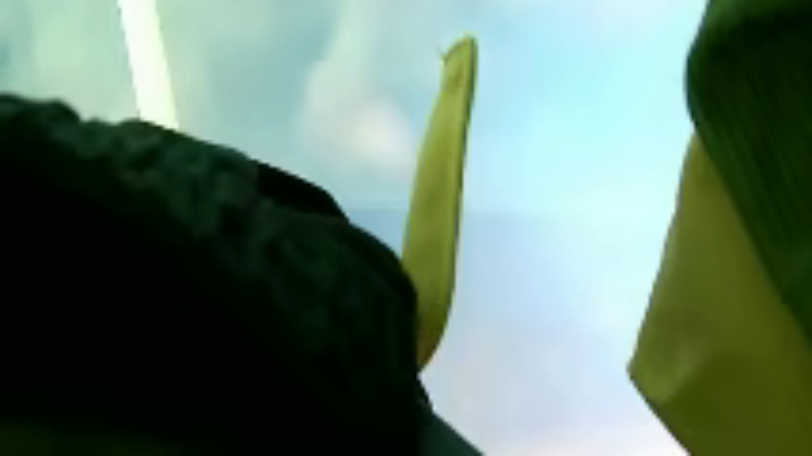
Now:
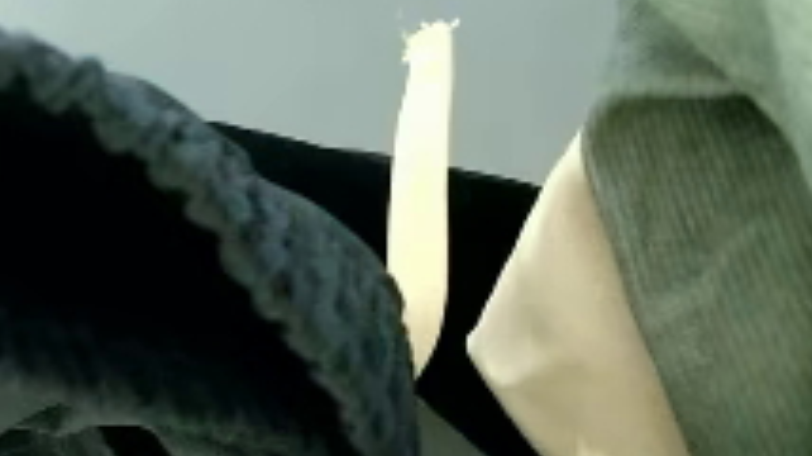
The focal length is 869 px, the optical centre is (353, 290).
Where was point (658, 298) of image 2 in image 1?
[799, 246]
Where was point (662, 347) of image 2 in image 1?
out of view
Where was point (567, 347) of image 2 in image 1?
[714, 337]
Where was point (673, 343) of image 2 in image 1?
out of view
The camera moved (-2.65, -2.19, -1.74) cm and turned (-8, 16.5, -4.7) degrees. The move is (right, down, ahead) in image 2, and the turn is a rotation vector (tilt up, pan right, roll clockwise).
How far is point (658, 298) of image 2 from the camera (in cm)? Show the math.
In image 1: (799, 246)
Lens distortion: small
Without the rotation = (799, 246) rotated by (8, -16.5, 4.7) degrees = (527, 156)
Parallax in y = 156 - 298 = -142 px
Pixels from centre = 156 - 290 = -134 px
Depth = (focal length * move down - pixels from centre * move ahead) / parallax = (869 * (-2.19) - (-134) * (-1.74)) / (-142) = (-1903.11 - 233.16) / (-142) = -2136.27 / (-142) = 15.0 cm
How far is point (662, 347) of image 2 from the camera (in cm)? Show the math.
In image 1: out of view, so can't triangulate
Depth by eye: about 15.1 cm
